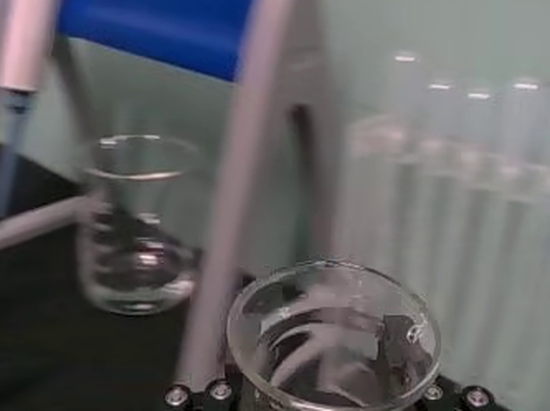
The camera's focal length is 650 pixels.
When point 283,66 and point 294,230 are compared by camera distance, the farther is point 294,230.
Point 438,5 lies at roughly thirty-nine centimetres from the camera.
The real-world distance between point 438,5 and point 253,263 is approximately twenty-eight centimetres.
Point 497,182 sits thirty-three centimetres from the camera.
